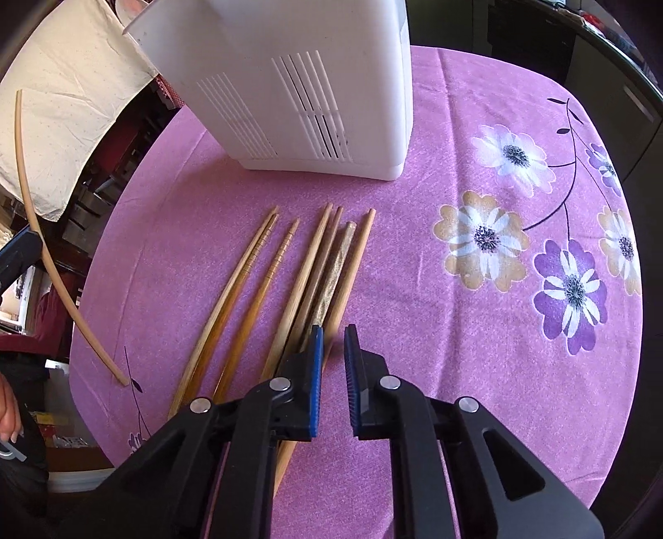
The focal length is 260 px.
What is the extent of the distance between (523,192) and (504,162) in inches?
1.12

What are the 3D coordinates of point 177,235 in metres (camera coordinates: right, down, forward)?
(-0.132, -0.033, 0.193)

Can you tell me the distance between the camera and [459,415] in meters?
0.058

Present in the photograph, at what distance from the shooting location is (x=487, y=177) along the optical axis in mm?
141

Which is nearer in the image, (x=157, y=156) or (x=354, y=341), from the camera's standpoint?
(x=354, y=341)

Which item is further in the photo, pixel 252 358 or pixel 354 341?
pixel 252 358

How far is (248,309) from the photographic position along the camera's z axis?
0.152 metres

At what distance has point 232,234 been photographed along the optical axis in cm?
17.5

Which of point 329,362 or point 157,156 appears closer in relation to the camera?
point 329,362

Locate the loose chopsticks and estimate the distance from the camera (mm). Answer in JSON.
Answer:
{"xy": [299, 281], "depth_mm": 146}

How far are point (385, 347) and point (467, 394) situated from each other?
2.03 inches

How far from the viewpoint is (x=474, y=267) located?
126 millimetres

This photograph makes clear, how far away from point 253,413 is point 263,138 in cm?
15.3

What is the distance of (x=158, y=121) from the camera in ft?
4.875

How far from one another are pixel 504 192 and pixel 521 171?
30mm

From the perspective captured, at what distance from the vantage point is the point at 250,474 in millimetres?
43

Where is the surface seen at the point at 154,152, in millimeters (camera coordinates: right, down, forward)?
(-255, -176, 276)

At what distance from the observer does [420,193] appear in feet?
0.487
